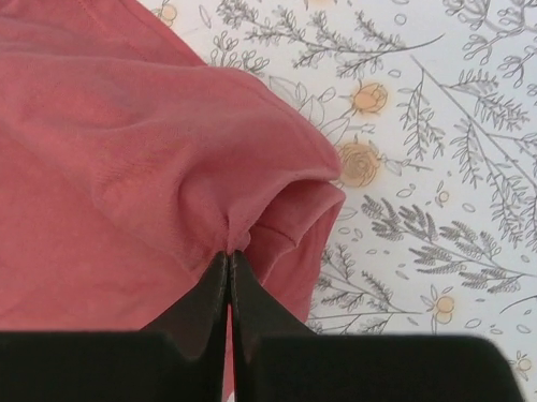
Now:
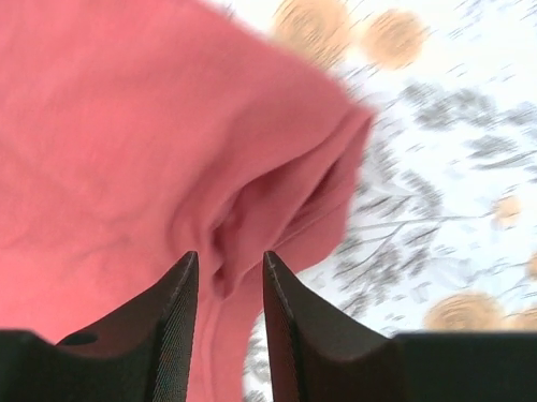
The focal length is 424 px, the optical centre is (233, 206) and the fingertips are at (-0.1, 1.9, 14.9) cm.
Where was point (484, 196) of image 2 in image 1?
[424, 296]
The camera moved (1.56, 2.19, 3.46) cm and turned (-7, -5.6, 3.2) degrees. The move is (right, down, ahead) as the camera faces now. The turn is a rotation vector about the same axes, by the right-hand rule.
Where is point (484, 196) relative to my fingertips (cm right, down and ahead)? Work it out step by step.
In image 1: (424, 296)
Lens distortion: small
Without the rotation = (424, 296) rotated by (7, 5.6, -3.2) degrees = (476, 234)
Shift in y = 234 - 196 = 38 px
Pixels from centre = 234 - 206 = 28 px
Depth = (focal length * move down - pixels from centre * move ahead) / shift = (424 * 2.19 - 28 * 3.46) / 38 = (928.56 - 96.88) / 38 = 831.68 / 38 = 21.9 cm
Right of the camera ≈ 13.2 cm
Down from the camera ≈ -0.5 cm
From the fingertips = (right, down, depth) - fingertips = (13.2, -0.5, 21.9) - (-0.1, 1.9, 14.9) = (13.3, -2.4, 7.0) cm
Between the fingers? no
